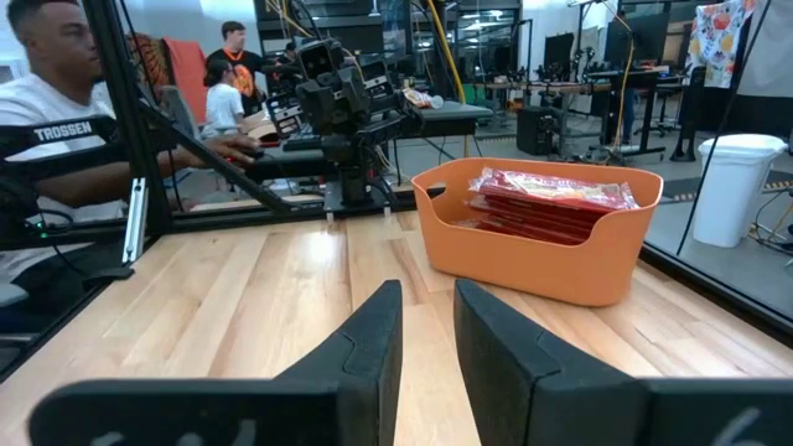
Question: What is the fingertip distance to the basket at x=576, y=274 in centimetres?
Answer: 36 centimeters

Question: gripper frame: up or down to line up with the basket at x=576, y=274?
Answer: down

